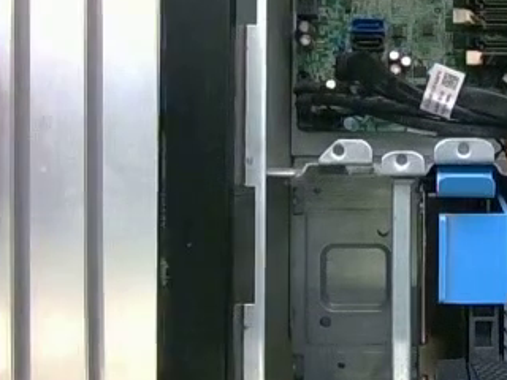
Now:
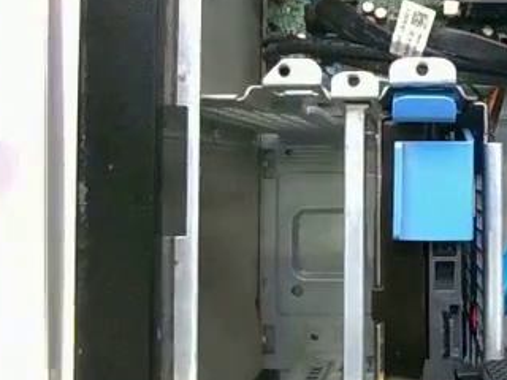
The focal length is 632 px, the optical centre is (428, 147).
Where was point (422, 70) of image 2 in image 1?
[463, 149]
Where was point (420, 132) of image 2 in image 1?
[460, 202]
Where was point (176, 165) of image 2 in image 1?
[245, 240]
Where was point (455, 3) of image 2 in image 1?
[477, 54]
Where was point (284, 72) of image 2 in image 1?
[338, 150]
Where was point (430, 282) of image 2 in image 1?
[470, 339]
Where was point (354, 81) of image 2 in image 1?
[402, 160]
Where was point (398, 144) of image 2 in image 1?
[442, 217]
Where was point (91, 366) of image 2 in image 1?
out of view
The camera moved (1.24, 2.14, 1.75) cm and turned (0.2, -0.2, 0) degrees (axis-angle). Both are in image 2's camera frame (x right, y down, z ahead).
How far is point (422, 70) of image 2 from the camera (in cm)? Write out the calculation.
Same point in image 1: (463, 149)
Lens distortion: small
With the camera's turn undone = (463, 149) rotated by (-0.2, 0.2, 0) degrees = (465, 151)
Disparity in y = 151 - 70 = 81 px
Pixels from centre = 151 - 147 = 4 px
Depth = (focal length * move down - pixels from centre * move ahead) / disparity = (632 * 2.14 - 4 * 1.75) / 81 = (1352.48 - 7) / 81 = 1345.48 / 81 = 16.6 cm
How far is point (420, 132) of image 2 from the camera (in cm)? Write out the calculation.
Same point in image 1: (460, 202)
Lens distortion: small
With the camera's turn undone = (460, 202) rotated by (-0.2, 0.2, 0) degrees = (462, 204)
Disparity in y = 204 - 132 = 72 px
Pixels from centre = 204 - 147 = 57 px
Depth = (focal length * move down - pixels from centre * move ahead) / disparity = (632 * 2.14 - 57 * 1.75) / 72 = (1352.48 - 99.75) / 72 = 1252.73 / 72 = 17.4 cm
